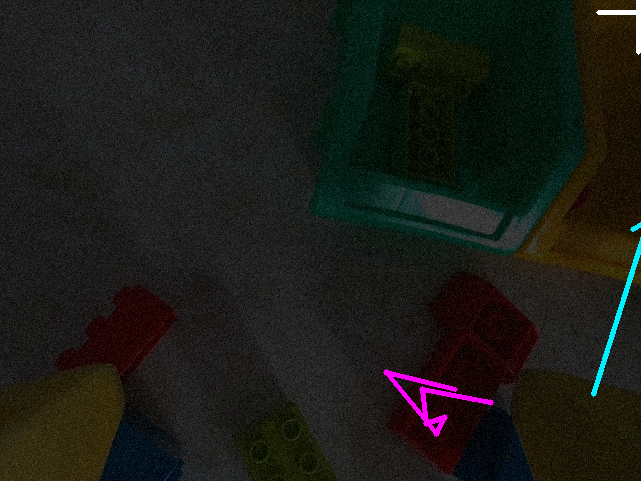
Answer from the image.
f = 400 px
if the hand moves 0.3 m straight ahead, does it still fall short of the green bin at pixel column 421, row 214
no

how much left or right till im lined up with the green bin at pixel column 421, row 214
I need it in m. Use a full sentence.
The lateral offset of the green bin at pixel column 421, row 214 from the gripper fingertips is 0.054 m right.

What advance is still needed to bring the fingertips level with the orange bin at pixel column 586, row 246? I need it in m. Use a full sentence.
Depth-wise, along the approach, the orange bin at pixel column 586, row 246 lies in front of the fingers by 0.133 m.

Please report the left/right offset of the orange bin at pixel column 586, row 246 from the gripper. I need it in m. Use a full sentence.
With respect to the gripper tips, the lateral displacement of the orange bin at pixel column 586, row 246 is 0.155 m right.

